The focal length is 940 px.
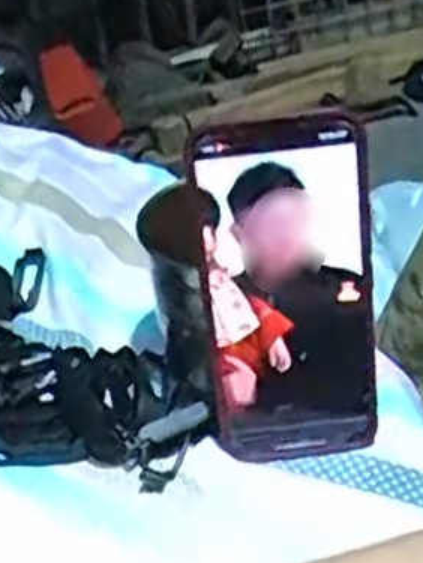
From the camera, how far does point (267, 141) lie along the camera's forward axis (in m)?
0.396

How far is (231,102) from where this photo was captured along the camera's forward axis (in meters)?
2.706

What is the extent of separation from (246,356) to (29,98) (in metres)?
2.072

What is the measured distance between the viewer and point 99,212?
2.124 ft

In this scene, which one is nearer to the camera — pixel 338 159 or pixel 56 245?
pixel 338 159

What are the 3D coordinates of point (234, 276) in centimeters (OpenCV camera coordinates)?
(1.0, -0.2, 41.8)

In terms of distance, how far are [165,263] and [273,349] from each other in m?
0.067

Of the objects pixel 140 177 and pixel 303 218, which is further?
pixel 140 177

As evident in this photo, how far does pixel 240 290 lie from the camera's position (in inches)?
16.57

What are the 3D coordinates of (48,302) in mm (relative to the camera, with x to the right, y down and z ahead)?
(-97, 13, 565)

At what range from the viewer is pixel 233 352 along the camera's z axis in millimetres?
430

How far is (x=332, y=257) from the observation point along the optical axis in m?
0.416

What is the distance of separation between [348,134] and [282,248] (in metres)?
0.055

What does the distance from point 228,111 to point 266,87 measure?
13.0 cm

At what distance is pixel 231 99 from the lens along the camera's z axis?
106.47 inches

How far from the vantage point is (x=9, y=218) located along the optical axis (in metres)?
0.646

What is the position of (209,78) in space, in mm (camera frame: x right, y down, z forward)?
(-4, -561, 2716)

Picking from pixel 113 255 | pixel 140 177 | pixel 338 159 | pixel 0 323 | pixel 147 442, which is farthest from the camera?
pixel 140 177

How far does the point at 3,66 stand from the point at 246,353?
207.4cm

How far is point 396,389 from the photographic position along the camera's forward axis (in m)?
0.478

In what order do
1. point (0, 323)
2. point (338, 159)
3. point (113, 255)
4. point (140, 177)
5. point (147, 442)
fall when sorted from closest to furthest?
point (338, 159) < point (147, 442) < point (0, 323) < point (113, 255) < point (140, 177)

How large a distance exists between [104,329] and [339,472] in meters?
0.170

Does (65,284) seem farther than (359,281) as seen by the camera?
Yes
